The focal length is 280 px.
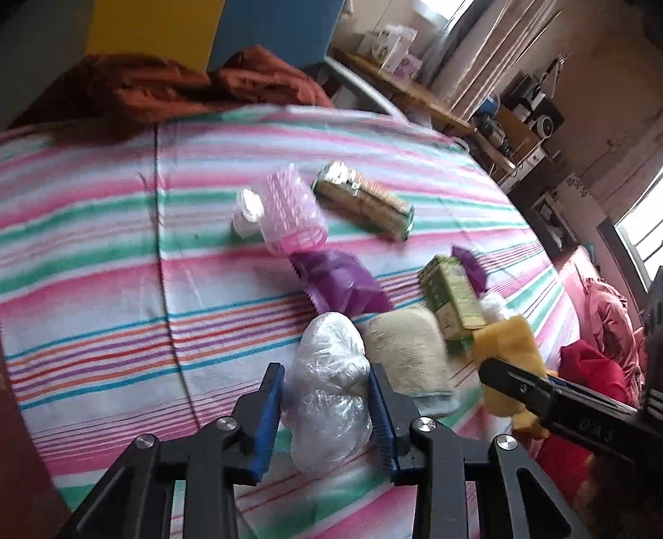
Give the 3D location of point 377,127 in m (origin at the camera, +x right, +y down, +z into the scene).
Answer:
(0.080, -0.248, 0.438)

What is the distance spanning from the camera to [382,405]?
8.5cm

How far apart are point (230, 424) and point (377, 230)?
22.6cm

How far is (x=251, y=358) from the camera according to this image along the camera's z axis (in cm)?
14.4

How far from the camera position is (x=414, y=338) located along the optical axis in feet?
0.491

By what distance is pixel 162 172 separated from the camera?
7.61 inches

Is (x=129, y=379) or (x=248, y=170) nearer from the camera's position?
(x=129, y=379)

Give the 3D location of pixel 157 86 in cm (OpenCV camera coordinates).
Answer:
(-17.5, -19.6, 19.9)

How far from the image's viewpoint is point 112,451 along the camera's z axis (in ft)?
0.261

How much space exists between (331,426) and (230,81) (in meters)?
0.344

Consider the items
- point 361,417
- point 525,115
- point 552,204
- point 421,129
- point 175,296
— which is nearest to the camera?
point 361,417

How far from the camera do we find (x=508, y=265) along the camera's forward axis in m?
0.377

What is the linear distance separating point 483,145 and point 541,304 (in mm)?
1419

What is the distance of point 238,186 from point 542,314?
1.510 feet

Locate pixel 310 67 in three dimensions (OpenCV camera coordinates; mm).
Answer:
(-62, -674, 746)

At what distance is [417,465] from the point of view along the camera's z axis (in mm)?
59

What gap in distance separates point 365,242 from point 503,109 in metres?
2.163

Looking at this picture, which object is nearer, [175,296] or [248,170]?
[175,296]

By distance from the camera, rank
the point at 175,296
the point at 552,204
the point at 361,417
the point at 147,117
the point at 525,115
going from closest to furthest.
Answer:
1. the point at 361,417
2. the point at 175,296
3. the point at 147,117
4. the point at 525,115
5. the point at 552,204

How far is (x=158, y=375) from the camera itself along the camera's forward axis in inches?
4.51

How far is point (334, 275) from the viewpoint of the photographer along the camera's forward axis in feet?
0.556

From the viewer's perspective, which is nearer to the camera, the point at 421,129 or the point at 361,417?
the point at 361,417

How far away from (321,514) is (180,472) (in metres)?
0.094
